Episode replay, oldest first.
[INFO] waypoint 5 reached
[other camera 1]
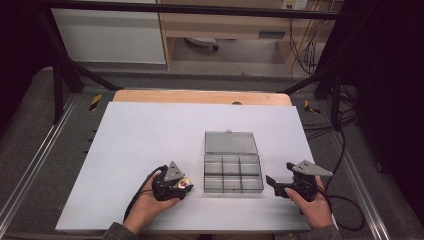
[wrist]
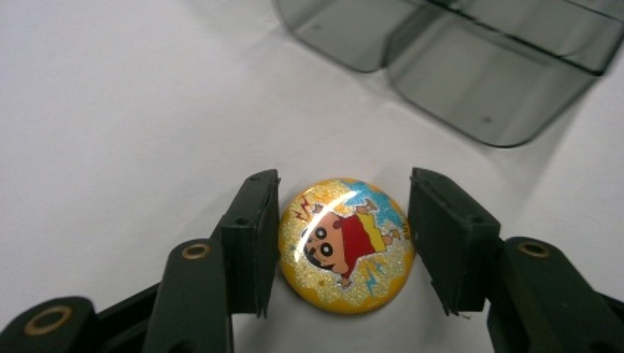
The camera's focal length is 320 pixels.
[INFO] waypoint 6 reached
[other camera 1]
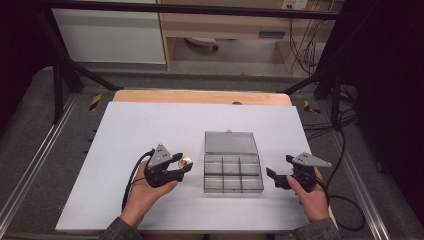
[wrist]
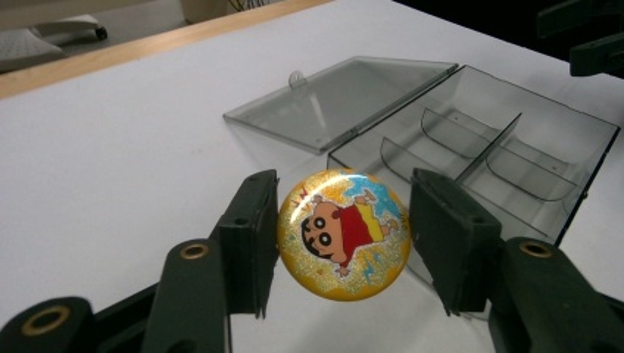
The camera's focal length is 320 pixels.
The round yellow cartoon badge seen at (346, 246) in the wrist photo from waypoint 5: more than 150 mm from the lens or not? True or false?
False
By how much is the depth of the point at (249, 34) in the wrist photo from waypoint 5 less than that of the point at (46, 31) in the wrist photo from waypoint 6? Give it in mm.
1376 mm
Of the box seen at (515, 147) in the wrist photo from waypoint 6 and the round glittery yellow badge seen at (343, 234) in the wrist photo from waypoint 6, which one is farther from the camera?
The box
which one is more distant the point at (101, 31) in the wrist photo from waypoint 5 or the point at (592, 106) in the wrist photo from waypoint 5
The point at (101, 31) in the wrist photo from waypoint 5
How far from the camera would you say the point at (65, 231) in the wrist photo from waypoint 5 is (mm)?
About 111 mm
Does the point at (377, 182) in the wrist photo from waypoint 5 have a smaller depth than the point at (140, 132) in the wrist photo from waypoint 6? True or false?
True
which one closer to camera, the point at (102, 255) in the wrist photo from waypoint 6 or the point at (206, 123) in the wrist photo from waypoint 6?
The point at (102, 255) in the wrist photo from waypoint 6
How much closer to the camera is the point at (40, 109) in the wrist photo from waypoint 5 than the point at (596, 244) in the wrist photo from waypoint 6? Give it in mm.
73 mm
